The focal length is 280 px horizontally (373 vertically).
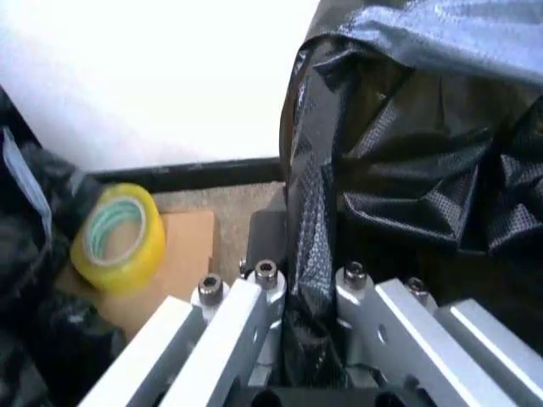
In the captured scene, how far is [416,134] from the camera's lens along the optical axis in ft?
0.381

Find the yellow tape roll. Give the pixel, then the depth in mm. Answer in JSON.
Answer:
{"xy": [118, 238], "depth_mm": 412}

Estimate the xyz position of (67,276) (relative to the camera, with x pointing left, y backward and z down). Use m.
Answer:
(0.274, -0.369, 0.073)

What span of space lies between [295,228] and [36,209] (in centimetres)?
32.6

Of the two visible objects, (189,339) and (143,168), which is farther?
(143,168)

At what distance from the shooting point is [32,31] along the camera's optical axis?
338 mm

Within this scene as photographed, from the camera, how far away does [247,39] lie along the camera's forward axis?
1.219 ft

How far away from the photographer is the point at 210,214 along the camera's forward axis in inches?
17.99

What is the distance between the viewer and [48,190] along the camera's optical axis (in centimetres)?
40.1

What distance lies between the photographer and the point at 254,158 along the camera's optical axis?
1.707 ft

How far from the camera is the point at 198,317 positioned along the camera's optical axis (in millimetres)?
82

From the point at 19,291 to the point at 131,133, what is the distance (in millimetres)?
235

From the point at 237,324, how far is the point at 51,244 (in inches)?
12.98

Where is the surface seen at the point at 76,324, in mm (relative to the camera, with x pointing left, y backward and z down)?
(218, -308, 101)

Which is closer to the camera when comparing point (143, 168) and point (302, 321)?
point (302, 321)

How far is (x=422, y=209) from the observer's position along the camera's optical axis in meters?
0.126

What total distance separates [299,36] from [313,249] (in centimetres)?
34.1

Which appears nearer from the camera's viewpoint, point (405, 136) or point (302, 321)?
point (302, 321)
